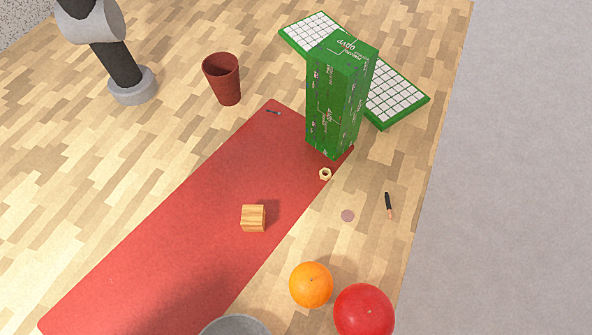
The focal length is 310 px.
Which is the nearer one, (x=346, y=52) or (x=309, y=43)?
(x=346, y=52)

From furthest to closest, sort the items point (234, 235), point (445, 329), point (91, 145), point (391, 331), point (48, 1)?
point (445, 329)
point (48, 1)
point (91, 145)
point (234, 235)
point (391, 331)

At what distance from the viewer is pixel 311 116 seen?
517 mm

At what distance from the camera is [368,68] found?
424 mm

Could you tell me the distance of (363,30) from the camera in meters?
0.75

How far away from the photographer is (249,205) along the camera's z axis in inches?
19.38

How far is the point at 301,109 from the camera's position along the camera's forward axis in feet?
2.08

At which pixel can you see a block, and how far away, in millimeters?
(253, 218), 482 millimeters

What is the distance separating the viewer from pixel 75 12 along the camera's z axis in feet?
1.58

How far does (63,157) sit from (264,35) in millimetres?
495

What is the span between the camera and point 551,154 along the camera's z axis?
1.44m

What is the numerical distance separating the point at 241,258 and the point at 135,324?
0.17 m

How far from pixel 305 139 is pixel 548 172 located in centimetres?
137.3

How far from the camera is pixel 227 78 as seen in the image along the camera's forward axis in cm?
56.7

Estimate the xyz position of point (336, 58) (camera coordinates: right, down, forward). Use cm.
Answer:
(5.2, -14.1, 40.7)

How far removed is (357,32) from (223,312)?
25.94 inches

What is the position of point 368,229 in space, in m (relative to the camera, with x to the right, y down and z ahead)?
(0.117, 0.100, 0.503)

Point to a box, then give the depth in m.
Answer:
(337, 91), 0.426 m

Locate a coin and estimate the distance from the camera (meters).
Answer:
(347, 216), 0.514 meters

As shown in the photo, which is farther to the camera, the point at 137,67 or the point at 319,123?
the point at 137,67

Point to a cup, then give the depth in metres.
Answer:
[226, 83], 0.577 metres
